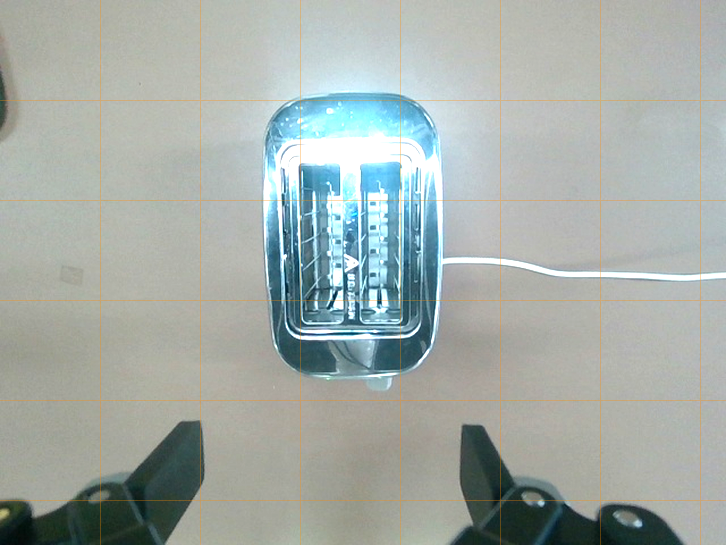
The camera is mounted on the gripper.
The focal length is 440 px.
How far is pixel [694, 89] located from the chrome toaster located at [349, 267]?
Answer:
about 48.3 cm
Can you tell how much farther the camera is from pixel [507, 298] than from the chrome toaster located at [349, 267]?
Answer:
about 18.8 cm
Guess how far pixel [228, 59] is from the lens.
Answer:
about 52.7 cm
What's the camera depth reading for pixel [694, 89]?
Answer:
about 52.2 cm
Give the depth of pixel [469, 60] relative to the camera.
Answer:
about 52.2 cm
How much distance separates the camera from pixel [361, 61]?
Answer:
about 52.5 cm
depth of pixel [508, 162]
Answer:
about 54.1 cm
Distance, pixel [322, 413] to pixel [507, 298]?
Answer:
about 29.2 cm
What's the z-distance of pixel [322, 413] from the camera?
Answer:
about 59.9 cm
